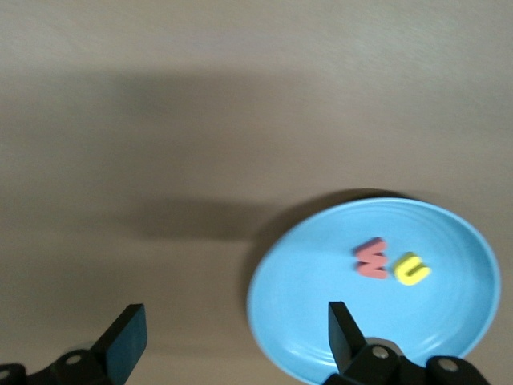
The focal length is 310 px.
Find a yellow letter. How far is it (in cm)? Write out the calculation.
Location: (411, 269)
Edge pixels: (398, 281), (421, 260)
Size in the image = √((421 - 398)² + (281 - 260)²) = 31 px
Real size ≈ 2.5 cm
Depth = focal length · real size / size in the image = 310 · 2.5 / 31 = 25.0 cm
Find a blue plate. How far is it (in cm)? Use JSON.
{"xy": [449, 336], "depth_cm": 26.8}
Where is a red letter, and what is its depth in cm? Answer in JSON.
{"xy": [371, 258], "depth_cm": 24.9}
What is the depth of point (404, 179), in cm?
23.3
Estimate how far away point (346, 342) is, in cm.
11.7
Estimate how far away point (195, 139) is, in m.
0.23
